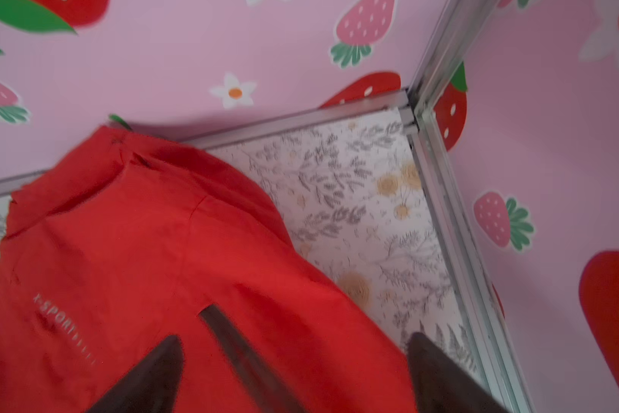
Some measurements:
Q1. Teleop check — nudging the hand 30 centimetres forward, would it still be short of the red jacket?
Options: No | Yes
A1. No

Q2. State the lateral offset of the red jacket with respect to the gripper tips.
Options: left by 21 centimetres | right by 21 centimetres
A2. left by 21 centimetres

